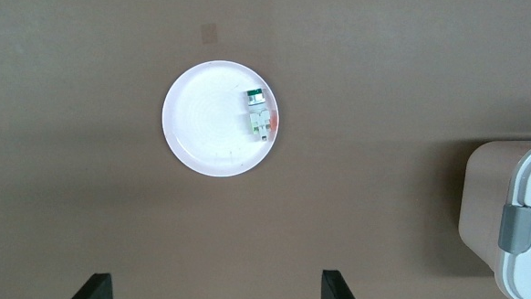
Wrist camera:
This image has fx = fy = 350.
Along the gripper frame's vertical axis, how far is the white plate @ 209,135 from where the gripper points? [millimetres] up: 40 mm
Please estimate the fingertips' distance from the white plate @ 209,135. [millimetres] 426 mm
